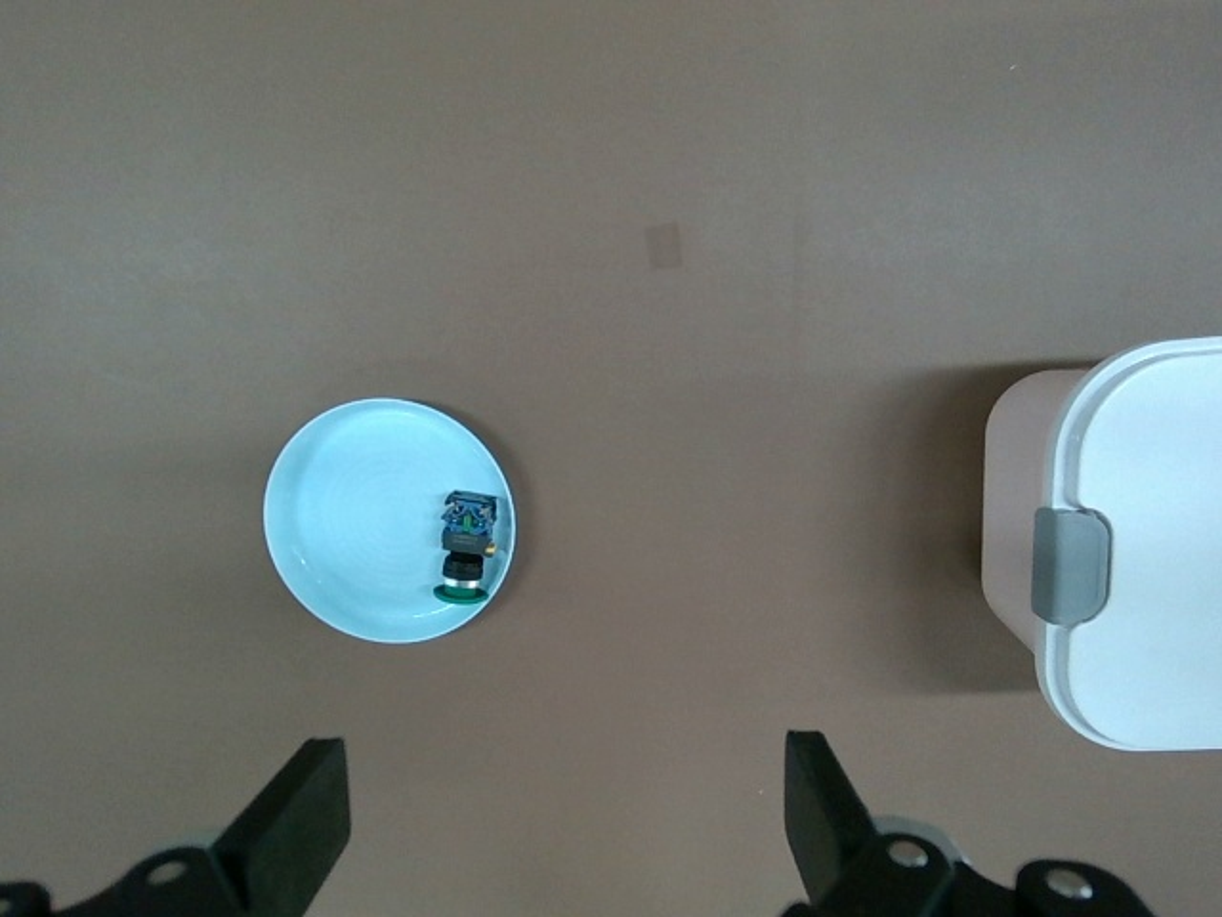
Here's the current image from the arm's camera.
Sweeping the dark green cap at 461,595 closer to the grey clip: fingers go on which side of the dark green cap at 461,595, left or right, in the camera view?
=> Left.
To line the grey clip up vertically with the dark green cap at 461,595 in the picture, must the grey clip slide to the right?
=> No.
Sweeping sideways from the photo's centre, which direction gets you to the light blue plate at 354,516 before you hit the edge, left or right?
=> Left.
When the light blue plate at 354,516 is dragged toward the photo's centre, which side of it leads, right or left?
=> Right.
